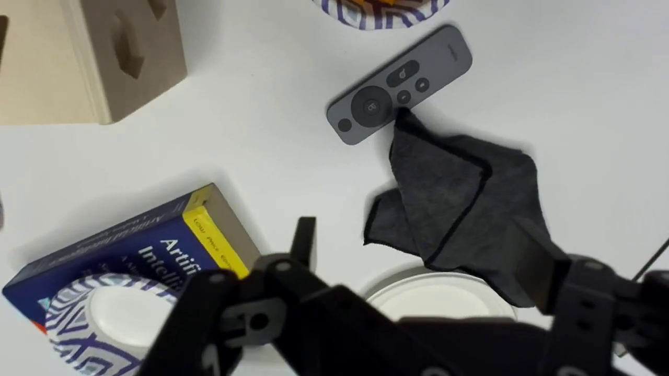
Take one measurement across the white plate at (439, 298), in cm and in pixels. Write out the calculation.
Actual size ≈ 15.6 cm
Opposite edges: (370, 296), (499, 296)
Size in pixels = 499 - 370 = 129 px
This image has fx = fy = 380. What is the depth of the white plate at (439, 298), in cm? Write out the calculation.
Distance = focal length * actual size / size in pixels = 380 * 15.6 / 129 = 46.0 cm
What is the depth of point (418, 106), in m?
0.37
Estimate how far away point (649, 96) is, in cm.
37.1
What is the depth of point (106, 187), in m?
0.39
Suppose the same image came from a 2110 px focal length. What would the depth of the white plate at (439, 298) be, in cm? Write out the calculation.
Distance = focal length * actual size / size in pixels = 2110 * 15.6 / 129 = 255.2 cm
